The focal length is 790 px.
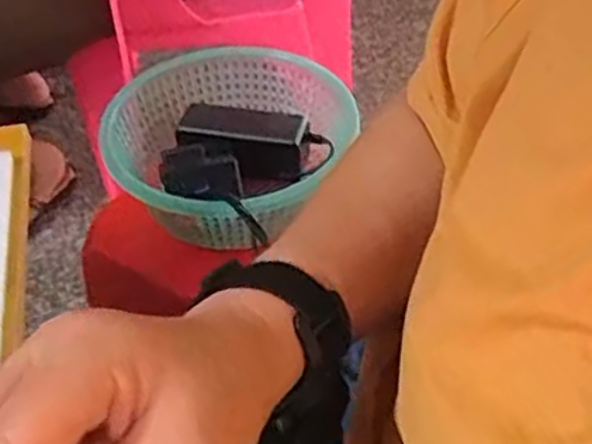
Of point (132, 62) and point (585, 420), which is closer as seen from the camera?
point (585, 420)

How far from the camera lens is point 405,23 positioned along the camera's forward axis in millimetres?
1449

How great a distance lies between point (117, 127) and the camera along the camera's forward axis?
75.0 centimetres

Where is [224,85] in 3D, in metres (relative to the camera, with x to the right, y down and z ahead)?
(-0.074, -0.142, 0.816)

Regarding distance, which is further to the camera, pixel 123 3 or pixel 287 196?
pixel 123 3

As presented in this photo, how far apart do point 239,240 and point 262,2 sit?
417 millimetres

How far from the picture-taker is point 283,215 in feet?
2.208

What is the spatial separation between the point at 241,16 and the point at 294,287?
2.314ft

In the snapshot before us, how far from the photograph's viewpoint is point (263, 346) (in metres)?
0.298

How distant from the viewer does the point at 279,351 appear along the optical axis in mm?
305

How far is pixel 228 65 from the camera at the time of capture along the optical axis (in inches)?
31.85

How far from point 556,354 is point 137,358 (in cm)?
12.9

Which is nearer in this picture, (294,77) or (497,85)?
(497,85)

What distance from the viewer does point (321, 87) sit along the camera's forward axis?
31.76 inches

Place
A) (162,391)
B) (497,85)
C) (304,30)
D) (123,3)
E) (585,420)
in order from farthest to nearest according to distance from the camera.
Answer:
(304,30) > (123,3) > (497,85) > (162,391) > (585,420)

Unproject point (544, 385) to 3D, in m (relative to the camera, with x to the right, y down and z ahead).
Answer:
(0.075, 0.049, 0.237)

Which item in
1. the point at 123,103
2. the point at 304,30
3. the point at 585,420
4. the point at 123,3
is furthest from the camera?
the point at 304,30

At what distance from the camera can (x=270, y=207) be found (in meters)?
0.669

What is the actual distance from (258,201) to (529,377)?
44.2 centimetres

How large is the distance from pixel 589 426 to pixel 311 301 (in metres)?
0.143

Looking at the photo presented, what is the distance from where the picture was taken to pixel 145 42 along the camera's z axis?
92.4 centimetres

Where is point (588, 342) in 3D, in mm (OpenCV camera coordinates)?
(85, 35, 228)

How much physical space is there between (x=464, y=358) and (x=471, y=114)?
10.4 cm
